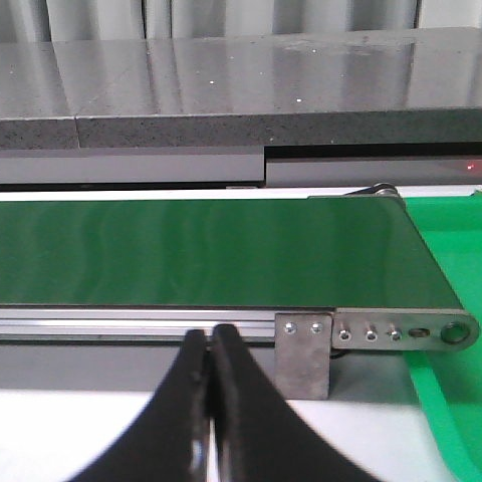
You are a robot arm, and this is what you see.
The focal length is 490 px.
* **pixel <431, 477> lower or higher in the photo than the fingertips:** lower
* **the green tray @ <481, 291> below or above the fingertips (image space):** above
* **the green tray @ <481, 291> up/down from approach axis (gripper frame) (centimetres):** down: 11.9
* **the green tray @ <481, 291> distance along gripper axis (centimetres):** 26.6
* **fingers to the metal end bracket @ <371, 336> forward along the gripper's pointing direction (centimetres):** 15.0
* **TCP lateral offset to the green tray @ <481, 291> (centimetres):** right: 21.8
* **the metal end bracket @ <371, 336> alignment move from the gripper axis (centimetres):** right: 9.1 and down: 8.8
